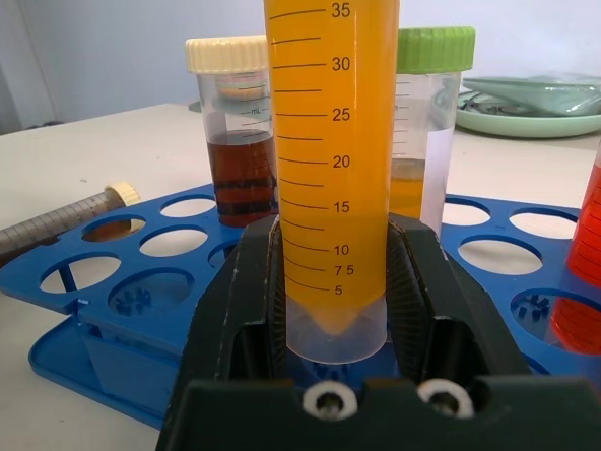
> how far away is the surface at (x=91, y=237) from the camera in this shot
Use m.
~0.185 metres
> Estimate depth: the surface at (x=339, y=168). Use m.
~0.084 metres
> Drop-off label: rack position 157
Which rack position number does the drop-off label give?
The label gives rack position 157.
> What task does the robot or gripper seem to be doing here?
Handling a tube at a rack
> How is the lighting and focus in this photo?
Evenly lit and mostly sharp
> please estimate depth for the surface at (x=582, y=385)
Use m.
~0.056 metres
> Tell me which of the spot at (x=330, y=133) and the surface at (x=163, y=325) sits nearer to the lens.
the spot at (x=330, y=133)
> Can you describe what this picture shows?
A black gripper holds a graduated tube of orange liquid over a blue rack, with other capped tubes around it on a pale table.
